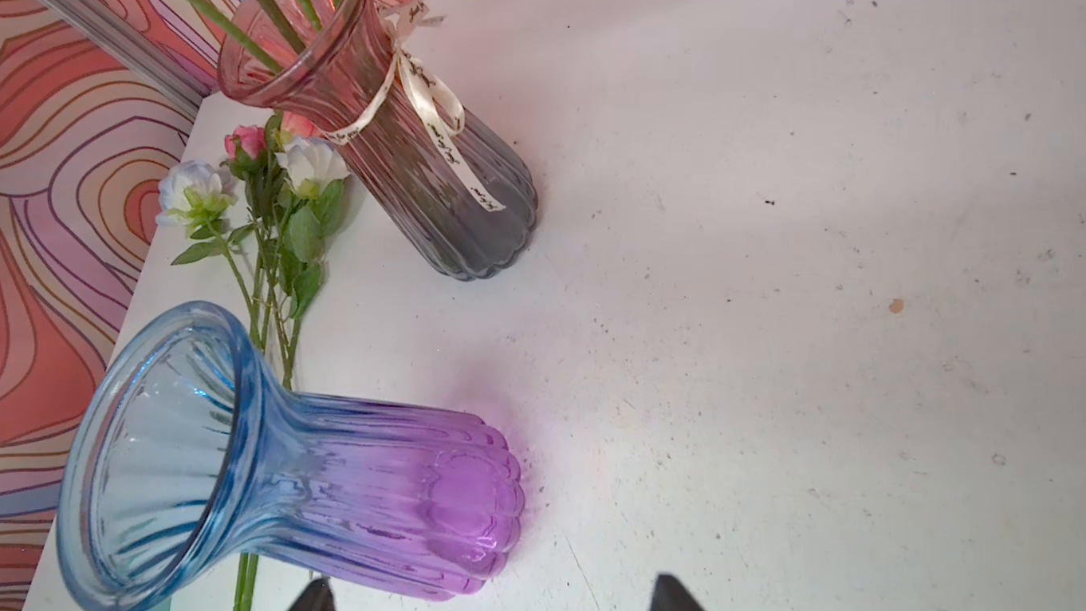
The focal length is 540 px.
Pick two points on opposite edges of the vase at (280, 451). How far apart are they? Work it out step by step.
Real size ≈ 21.4 cm
Opposite edges: (68, 463), (505, 440)
Size in pixels = √((505 − 68)² + (463 − 440)²) = 438 px
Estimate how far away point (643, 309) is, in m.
0.347
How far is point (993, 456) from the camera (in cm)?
24.0
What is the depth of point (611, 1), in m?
0.459
